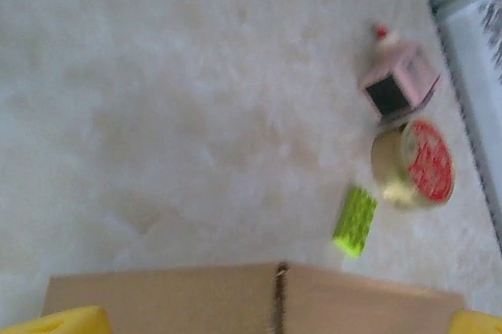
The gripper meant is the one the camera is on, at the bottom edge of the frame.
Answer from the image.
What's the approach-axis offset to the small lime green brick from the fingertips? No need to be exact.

The small lime green brick is 262 mm ahead.

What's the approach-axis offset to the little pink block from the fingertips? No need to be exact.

The little pink block is 351 mm ahead.

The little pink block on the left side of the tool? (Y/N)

N

